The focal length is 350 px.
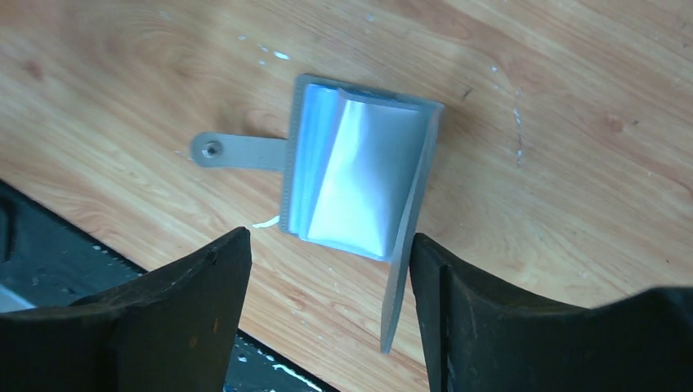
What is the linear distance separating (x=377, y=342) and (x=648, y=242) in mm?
175

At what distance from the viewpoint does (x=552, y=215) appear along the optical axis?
19.2 centimetres

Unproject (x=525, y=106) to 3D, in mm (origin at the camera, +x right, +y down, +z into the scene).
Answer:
(93, -45, 177)

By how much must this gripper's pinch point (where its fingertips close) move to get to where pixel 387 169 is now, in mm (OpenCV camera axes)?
(30, -31, 37)

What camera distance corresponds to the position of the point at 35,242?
0.321 m

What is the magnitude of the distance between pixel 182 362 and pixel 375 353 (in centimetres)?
20.0

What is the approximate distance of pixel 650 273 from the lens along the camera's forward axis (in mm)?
189

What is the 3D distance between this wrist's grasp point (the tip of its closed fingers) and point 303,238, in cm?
7.6

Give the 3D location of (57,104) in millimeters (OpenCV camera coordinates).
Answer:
(-214, -67, 260)

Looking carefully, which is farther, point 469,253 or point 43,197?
point 43,197

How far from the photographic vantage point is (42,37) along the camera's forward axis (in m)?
0.243

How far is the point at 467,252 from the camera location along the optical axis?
0.213 meters

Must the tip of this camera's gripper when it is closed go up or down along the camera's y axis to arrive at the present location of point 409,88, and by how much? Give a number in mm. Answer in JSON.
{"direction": "up", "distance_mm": 75}

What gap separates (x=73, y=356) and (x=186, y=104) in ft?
0.674

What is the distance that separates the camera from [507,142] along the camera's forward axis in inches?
7.30

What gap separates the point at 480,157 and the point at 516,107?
31 mm

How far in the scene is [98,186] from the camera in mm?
278

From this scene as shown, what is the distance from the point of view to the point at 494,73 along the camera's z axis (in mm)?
176

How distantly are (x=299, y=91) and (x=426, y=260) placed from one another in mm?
133

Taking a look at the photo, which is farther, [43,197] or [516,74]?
[43,197]

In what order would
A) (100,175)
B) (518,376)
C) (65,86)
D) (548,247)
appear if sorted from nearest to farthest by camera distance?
(518,376) < (548,247) < (65,86) < (100,175)

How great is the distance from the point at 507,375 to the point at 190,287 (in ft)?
0.247

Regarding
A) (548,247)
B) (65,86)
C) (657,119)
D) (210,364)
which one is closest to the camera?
(210,364)

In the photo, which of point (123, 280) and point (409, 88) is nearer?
point (409, 88)

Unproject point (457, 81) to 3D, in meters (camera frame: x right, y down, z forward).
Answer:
(0.060, -0.059, 0.182)

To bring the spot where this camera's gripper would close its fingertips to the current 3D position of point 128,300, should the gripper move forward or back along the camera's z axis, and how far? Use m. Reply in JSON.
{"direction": "back", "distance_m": 0.074}

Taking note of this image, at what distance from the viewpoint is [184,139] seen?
0.240 metres
